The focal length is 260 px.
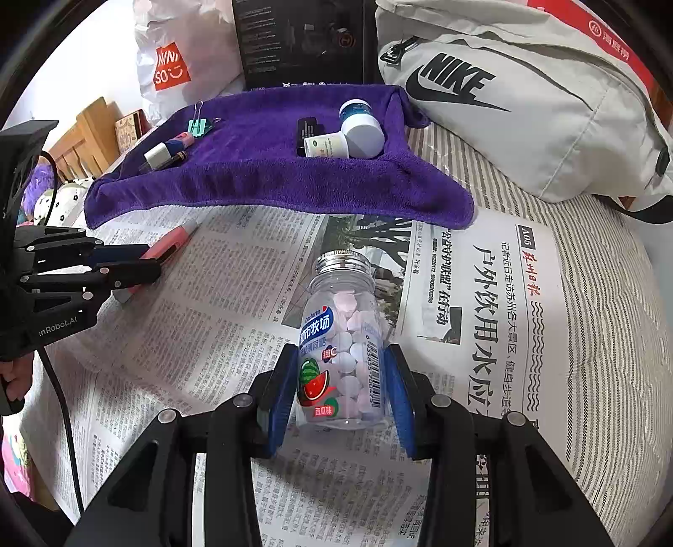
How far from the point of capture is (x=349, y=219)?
0.175 m

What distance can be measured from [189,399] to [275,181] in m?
0.150

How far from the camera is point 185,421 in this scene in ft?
0.210

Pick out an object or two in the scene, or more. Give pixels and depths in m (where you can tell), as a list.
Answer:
- silver cap [343, 262]: 0.121 m
- cable [62, 401]

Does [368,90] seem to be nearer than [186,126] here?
Yes

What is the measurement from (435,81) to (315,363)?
0.306m

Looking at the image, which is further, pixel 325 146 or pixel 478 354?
pixel 325 146

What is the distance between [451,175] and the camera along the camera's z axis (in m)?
0.207

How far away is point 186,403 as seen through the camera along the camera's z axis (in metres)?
0.105

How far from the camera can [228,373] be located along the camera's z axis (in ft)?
0.399

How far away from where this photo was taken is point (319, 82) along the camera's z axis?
1.039 feet

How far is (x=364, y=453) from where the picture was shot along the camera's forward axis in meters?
0.095

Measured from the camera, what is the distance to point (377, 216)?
0.175 metres

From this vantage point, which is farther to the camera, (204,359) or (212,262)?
(212,262)

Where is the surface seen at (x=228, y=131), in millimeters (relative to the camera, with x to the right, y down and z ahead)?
(-146, -197, 264)

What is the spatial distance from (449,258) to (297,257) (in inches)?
3.77

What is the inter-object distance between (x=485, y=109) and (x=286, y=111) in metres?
0.244

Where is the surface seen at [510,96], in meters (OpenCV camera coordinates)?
(0.152, -0.172, 0.149)
